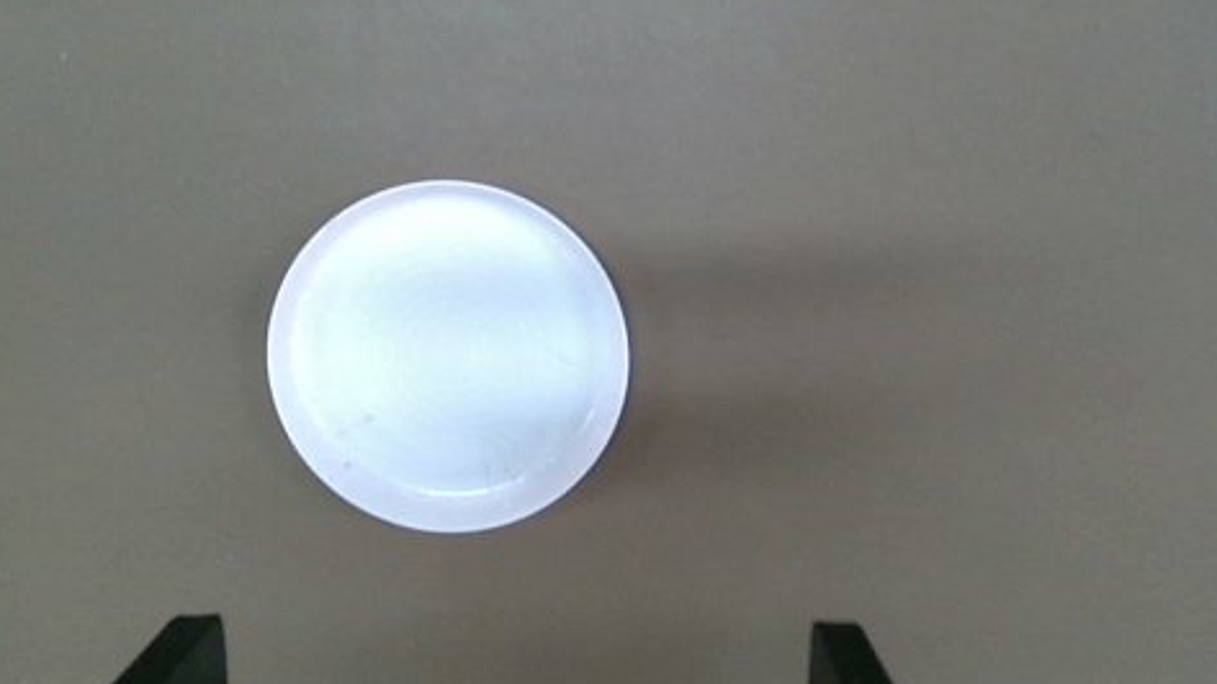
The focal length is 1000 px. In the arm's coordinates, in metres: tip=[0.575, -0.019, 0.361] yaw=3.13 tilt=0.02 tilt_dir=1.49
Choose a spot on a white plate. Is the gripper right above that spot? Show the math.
White plate: pixel (451, 361)
Going straight down, the gripper lands at: (566, 304)
Gap right in the image ≈ -0.062 m
Gap up in the image ≈ -0.030 m
Image right, in the arm's axes = (cos(yaw), sin(yaw)) = (cos(3.13), sin(3.13)) = (-1.000, 0.012)
Image up, in the arm's axes = (-sin(yaw), cos(yaw)) = (-0.012, -1.000)
Move = gap right * image right + gap up * image up = -0.062 * (-1.000, 0.012) + (-0.030) * (-0.012, -1.000) = (0.062, 0.029) m
New position = tip + move = (0.575, -0.019) + (0.062, 0.029) = (0.637, 0.010) m
Length of the move = sqrt(0.062^2 + 0.029^2) = 0.068 m
Lined up (within 0.02 m)? 0.068 >= 0.02, so no
